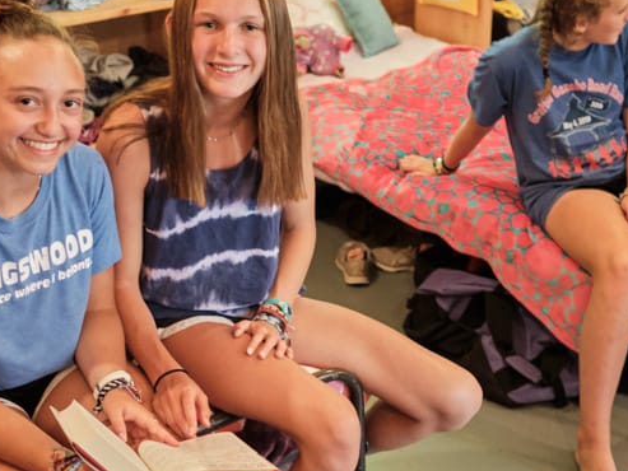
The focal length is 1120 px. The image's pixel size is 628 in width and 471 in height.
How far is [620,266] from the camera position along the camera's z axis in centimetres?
235

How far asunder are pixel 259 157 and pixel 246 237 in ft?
0.48

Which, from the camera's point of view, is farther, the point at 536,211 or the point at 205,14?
the point at 536,211

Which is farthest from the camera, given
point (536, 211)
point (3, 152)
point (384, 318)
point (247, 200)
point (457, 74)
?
point (457, 74)

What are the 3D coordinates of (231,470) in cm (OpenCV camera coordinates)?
(-11, 32, 153)

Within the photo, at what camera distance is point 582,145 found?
2576mm

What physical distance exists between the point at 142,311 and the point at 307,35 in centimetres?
218

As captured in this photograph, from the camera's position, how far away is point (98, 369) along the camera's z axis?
1.79 metres

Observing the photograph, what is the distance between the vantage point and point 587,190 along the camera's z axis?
2.56 m

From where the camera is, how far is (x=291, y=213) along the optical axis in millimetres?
2063

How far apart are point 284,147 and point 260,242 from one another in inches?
7.2

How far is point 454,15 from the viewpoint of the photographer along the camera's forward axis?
4.25 metres

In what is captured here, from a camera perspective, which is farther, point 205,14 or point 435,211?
point 435,211

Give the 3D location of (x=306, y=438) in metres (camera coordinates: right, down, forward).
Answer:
(-0.01, 0.32, 1.78)

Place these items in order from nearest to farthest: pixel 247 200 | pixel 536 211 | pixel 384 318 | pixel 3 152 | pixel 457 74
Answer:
pixel 3 152, pixel 247 200, pixel 536 211, pixel 384 318, pixel 457 74

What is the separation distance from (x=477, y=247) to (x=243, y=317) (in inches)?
34.8

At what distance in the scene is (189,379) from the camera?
5.90 feet

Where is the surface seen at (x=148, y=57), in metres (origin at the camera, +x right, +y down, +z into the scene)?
(-0.56, -0.60, 3.76)

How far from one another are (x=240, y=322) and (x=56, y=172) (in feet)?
1.41

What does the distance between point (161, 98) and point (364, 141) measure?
1.42 m

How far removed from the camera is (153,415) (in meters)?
1.74

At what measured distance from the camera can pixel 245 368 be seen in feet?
6.11

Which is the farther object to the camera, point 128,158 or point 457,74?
point 457,74
